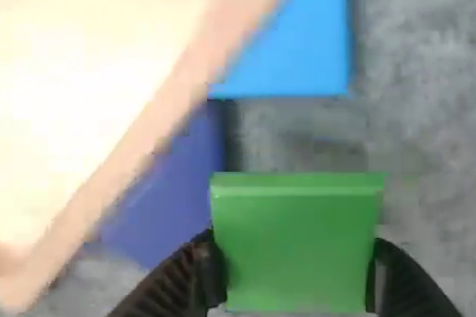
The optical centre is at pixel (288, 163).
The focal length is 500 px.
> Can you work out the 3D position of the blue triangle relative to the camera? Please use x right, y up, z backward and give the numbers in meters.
(0.002, 0.029, -0.106)
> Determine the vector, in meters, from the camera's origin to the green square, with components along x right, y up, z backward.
(0.001, -0.018, -0.114)
